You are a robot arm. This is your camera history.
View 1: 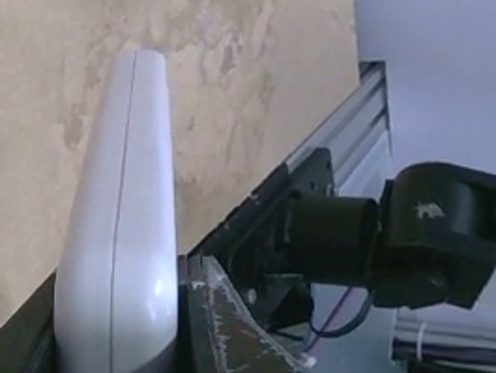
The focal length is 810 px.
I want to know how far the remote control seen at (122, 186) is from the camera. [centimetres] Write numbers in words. Thirteen centimetres
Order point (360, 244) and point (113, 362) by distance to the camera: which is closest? Point (113, 362)
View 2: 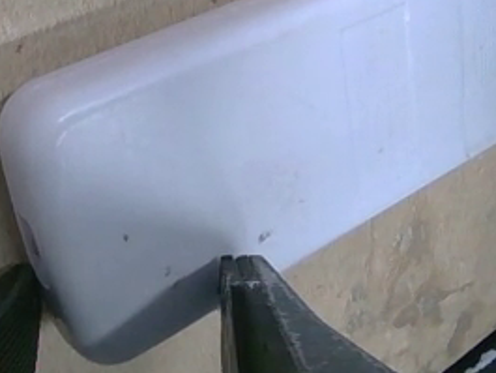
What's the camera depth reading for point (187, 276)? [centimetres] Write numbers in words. Fifteen centimetres
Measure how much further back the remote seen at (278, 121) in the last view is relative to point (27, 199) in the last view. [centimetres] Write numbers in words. Two centimetres
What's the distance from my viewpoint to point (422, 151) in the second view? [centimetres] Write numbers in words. Eighteen centimetres
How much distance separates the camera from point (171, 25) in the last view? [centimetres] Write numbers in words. Fourteen centimetres
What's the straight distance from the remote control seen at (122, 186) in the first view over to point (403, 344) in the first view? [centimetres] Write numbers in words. Eighty-two centimetres
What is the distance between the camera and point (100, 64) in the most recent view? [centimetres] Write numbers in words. Thirteen centimetres
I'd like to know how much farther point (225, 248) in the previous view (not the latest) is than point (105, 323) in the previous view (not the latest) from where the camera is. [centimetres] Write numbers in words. Forty-one centimetres
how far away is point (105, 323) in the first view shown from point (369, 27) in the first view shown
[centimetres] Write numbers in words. Seventy-four centimetres
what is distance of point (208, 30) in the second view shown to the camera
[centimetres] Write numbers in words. Fourteen centimetres
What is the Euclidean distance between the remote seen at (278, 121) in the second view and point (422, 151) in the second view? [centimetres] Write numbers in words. Four centimetres
